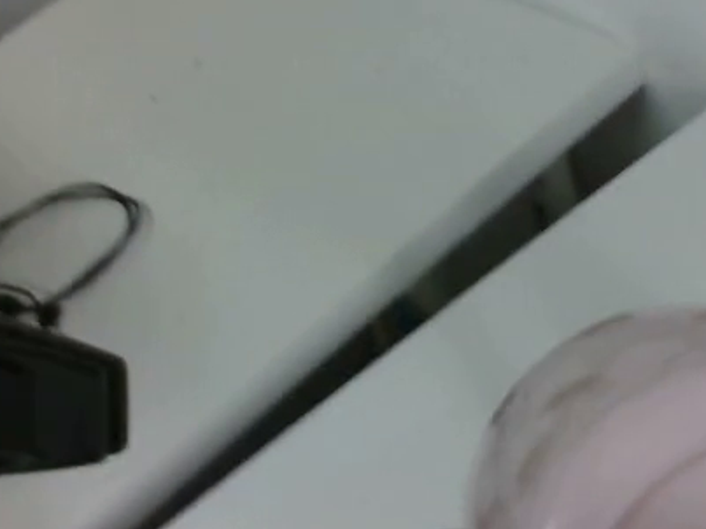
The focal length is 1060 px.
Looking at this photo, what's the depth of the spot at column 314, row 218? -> 76.4 centimeters
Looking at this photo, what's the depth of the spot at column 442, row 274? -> 73.8 centimeters
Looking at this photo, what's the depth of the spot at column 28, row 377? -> 22.0 centimeters
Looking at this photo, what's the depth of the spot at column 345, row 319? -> 69.8 centimeters
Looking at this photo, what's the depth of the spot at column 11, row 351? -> 21.9 centimeters
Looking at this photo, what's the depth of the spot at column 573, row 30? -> 81.2 centimeters
